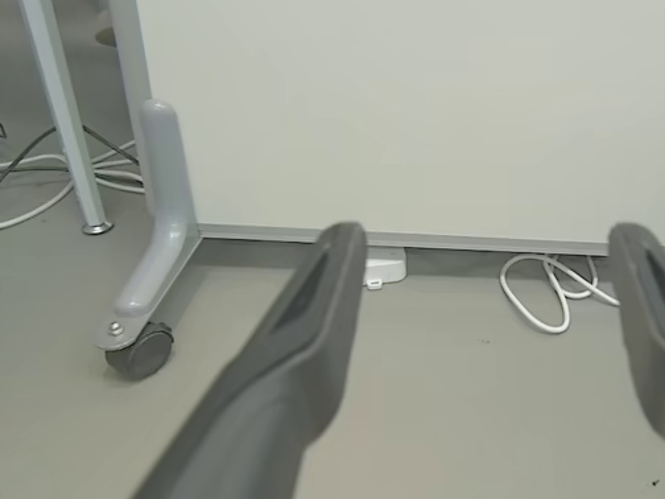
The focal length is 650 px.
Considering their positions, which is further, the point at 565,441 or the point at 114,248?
the point at 114,248

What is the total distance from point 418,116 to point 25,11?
1.651 ft

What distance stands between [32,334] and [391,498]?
1.517 ft

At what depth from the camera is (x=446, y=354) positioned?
2.478 ft

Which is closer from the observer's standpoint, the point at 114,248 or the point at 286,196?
the point at 286,196

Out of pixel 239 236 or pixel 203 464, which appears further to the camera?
pixel 239 236

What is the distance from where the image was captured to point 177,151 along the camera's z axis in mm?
807

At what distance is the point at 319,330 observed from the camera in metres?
0.090

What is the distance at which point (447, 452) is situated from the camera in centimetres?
64.8

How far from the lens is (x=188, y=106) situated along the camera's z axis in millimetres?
776

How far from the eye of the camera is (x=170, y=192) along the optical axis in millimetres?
827

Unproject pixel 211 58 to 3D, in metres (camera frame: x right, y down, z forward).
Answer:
(-0.126, -0.206, 0.735)

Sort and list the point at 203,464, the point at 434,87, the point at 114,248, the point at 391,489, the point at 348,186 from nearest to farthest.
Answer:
the point at 203,464
the point at 391,489
the point at 434,87
the point at 348,186
the point at 114,248

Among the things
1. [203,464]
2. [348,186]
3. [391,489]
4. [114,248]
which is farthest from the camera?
[114,248]

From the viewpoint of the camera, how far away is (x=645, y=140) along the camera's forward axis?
0.687m

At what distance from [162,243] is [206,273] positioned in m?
0.095

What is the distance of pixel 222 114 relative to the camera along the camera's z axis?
30.46 inches

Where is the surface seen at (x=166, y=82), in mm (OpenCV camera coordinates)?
(-176, -185, 763)

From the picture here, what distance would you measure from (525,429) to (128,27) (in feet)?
1.931

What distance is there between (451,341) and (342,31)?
1.231ft

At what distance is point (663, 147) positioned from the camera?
688 mm

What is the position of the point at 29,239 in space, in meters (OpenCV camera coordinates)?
(-0.395, -0.017, 0.996)

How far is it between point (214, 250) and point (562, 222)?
474mm
